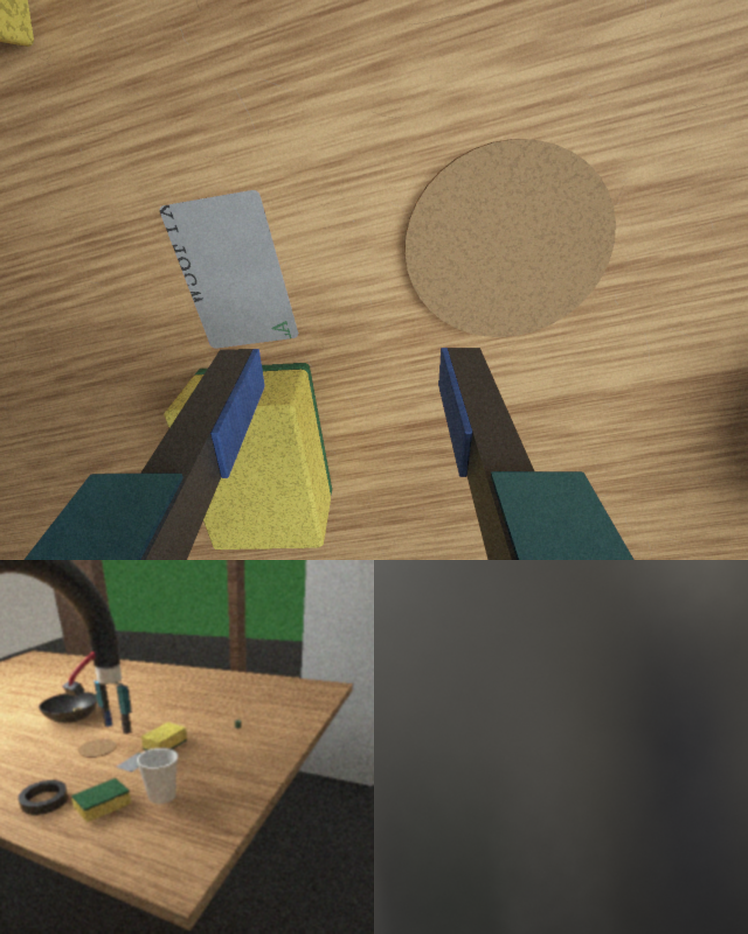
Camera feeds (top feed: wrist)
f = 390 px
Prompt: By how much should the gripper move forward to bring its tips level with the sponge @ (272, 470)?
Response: 2.7cm

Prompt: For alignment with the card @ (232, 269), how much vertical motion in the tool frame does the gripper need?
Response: up: 1.2cm

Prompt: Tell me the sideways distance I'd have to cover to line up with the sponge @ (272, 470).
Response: left: 4.6cm

